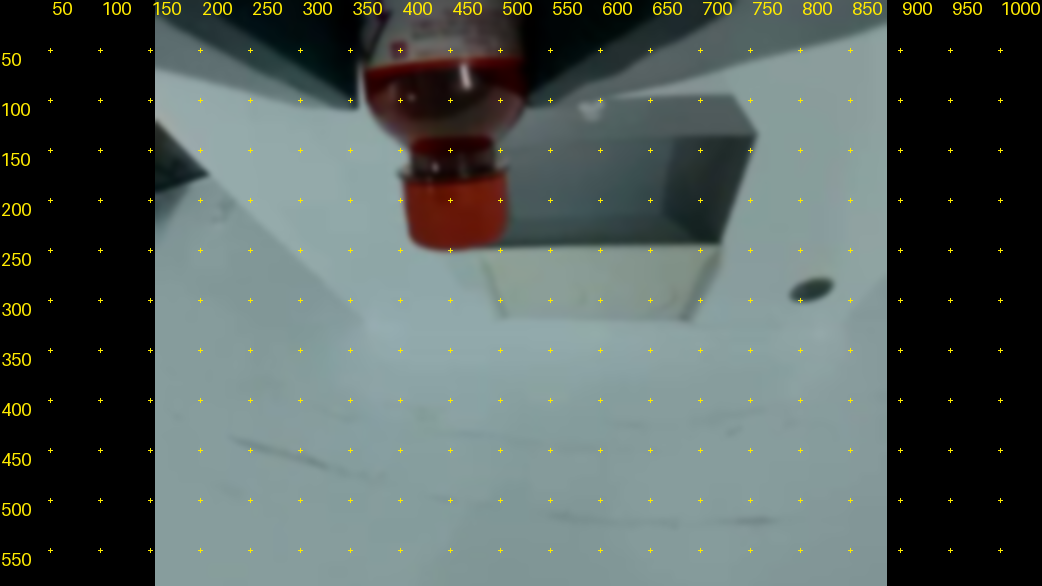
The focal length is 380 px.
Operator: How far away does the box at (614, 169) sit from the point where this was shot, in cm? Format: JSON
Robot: {"value_cm": 33.9}
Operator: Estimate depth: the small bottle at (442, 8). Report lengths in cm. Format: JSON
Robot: {"value_cm": 6.8}
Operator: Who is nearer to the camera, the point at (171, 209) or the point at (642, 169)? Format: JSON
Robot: {"value": "point at (642, 169)"}
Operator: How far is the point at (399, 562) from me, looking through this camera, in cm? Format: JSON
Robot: {"value_cm": 47.3}
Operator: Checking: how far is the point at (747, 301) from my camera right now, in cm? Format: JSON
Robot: {"value_cm": 52.4}
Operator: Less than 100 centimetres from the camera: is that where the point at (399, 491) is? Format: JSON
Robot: {"value": true}
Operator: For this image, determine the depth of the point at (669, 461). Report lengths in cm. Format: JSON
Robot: {"value_cm": 49.6}
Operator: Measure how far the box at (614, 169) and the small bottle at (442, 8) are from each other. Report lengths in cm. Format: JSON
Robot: {"value_cm": 29.4}
